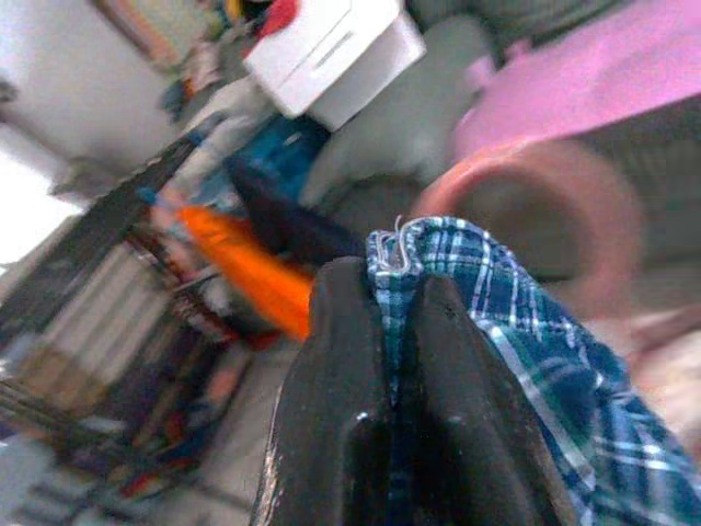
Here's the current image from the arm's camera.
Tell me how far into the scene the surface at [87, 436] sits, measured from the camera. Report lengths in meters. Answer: 1.008 meters
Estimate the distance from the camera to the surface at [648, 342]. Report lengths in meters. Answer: 0.868 meters
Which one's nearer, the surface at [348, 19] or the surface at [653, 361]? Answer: the surface at [653, 361]
